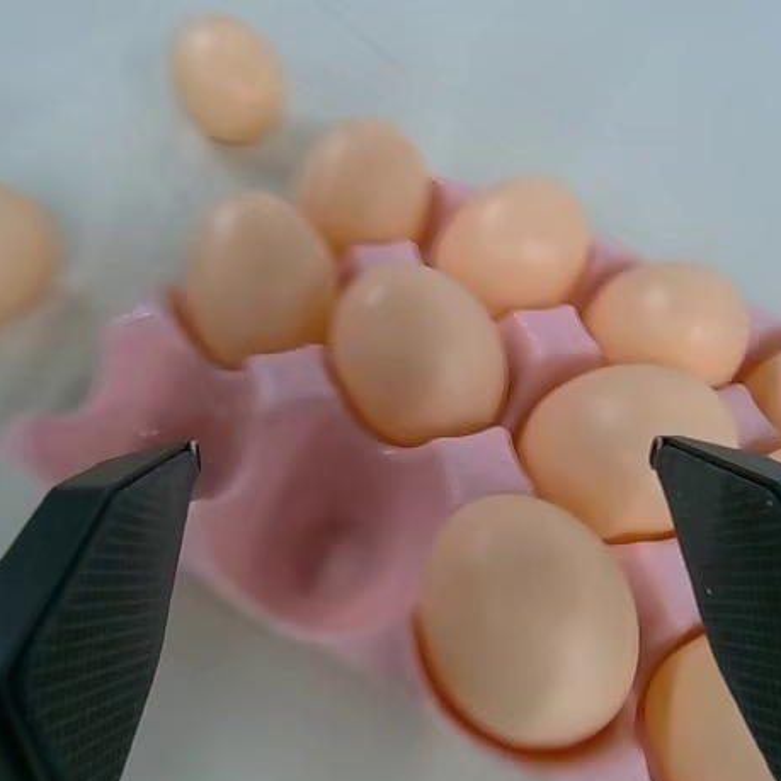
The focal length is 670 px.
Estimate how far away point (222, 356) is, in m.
0.15
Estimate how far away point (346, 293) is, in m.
0.15
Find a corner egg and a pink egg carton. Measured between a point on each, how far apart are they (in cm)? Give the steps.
Corner egg: at (417, 356), depth ≈ 14.1 cm
Pink egg carton: at (315, 518), depth ≈ 13.7 cm
Offset in the image plane ≈ 3.9 cm
Depth offset = 14.1 − 13.7 = 0.4 cm
Distance = √(offset in the image plane² + depth offset²) = √(3.9² + 0.4²) = 3.9 cm
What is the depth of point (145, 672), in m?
0.08
